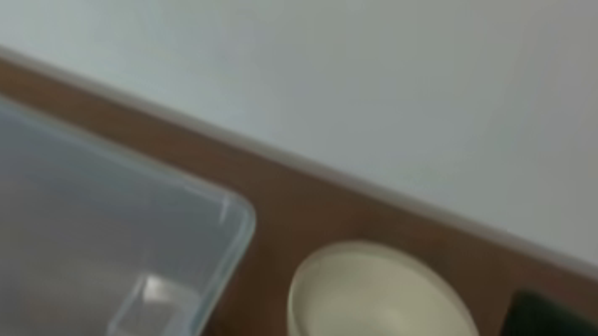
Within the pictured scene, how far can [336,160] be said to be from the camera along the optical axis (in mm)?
697

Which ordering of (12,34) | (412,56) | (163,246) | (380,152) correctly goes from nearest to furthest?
(163,246)
(412,56)
(380,152)
(12,34)

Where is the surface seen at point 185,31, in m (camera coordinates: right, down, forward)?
(-0.138, -0.167, 0.643)

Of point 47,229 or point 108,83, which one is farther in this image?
point 108,83

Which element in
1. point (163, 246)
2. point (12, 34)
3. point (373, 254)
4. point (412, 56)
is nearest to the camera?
point (163, 246)

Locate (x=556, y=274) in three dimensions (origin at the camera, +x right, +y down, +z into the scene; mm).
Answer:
(295, 122, 679)

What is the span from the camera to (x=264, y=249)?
1.974 ft

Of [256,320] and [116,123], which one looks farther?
[116,123]

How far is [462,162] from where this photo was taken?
65.3 centimetres

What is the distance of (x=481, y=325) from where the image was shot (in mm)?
594

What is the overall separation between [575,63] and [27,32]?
670 mm

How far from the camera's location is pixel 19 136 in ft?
1.554

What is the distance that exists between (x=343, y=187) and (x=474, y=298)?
198 millimetres

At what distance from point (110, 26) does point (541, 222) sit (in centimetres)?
57.6

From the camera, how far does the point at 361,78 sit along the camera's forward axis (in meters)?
0.618

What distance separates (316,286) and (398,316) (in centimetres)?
9.1

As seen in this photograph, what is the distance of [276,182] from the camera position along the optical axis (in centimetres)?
69.0

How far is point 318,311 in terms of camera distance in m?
0.539

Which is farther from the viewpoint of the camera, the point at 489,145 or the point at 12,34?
the point at 12,34

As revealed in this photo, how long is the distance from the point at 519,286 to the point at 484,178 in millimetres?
124

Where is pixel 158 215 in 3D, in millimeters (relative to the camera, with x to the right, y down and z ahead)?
(-126, 43, 481)

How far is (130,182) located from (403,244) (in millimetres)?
337

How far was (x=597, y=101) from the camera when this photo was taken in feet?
1.882
